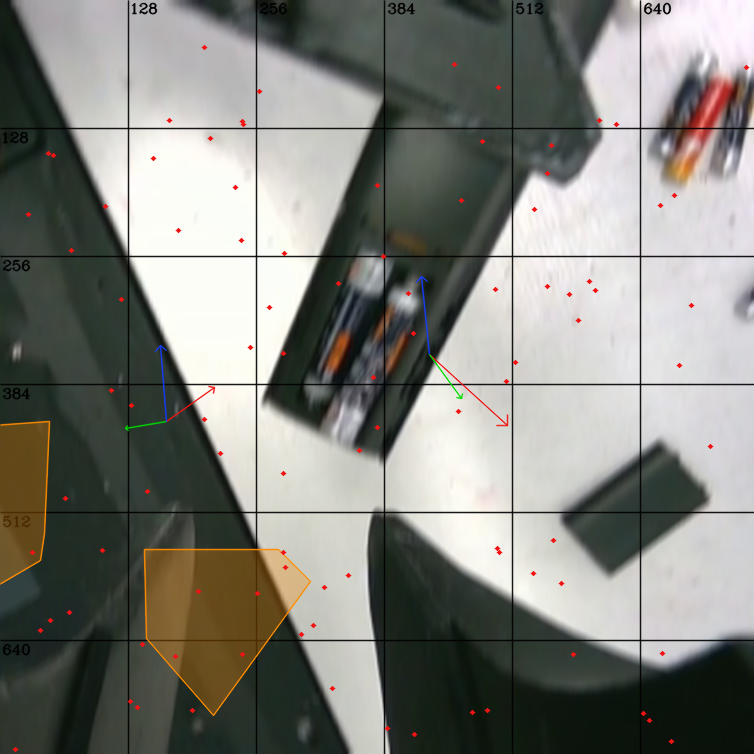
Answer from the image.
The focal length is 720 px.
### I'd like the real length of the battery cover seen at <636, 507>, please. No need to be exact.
Estimated 60 mm.

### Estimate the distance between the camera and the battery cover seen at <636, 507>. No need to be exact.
The depth is 351 mm.

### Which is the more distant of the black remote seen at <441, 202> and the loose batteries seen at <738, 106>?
The loose batteries are further away.

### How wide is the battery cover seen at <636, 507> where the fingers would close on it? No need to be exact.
I'd say 38 mm.

